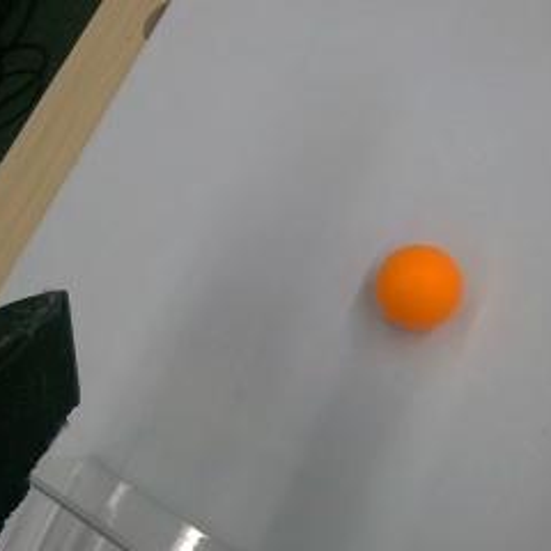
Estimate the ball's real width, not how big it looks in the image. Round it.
0.04m
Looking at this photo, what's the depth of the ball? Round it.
0.23m
